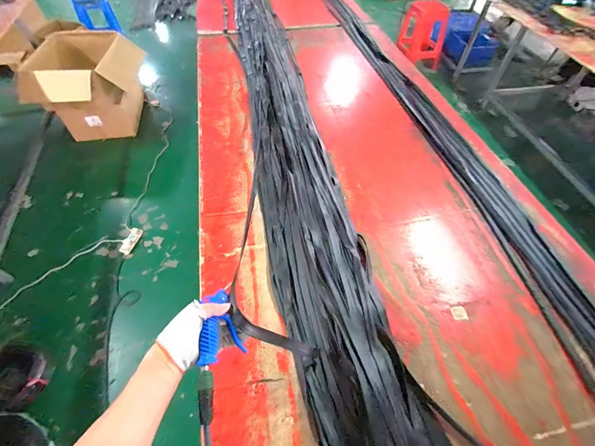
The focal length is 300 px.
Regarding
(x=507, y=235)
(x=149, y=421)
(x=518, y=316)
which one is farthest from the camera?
(x=507, y=235)

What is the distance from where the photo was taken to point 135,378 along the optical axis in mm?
458

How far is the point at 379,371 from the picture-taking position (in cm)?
68.2

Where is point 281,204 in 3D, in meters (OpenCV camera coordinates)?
(-0.054, -0.063, 1.026)

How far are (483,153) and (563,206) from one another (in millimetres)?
1455

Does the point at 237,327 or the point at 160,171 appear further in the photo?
the point at 160,171

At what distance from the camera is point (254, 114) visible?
4.392 ft

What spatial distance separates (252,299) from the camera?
2.781 feet

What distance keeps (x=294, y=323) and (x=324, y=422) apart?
0.230m

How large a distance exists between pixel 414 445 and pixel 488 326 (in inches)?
14.43

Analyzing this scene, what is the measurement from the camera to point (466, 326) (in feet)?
2.593

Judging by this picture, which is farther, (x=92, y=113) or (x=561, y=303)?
(x=92, y=113)

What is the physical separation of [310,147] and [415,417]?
0.916 m

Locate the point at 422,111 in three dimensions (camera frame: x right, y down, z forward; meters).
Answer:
(0.610, -0.542, 1.442)

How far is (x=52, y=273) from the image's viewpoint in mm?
1718

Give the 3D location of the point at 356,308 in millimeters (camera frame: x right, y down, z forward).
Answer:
(153, 222, 770)

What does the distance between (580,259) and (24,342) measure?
2.397 m

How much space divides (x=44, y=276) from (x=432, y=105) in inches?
91.94

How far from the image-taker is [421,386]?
71.8 cm

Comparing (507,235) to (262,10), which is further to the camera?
(262,10)

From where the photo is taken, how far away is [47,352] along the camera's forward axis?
1.454 meters

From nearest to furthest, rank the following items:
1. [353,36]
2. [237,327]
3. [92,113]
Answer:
[237,327] → [353,36] → [92,113]

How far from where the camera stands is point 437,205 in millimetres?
1109
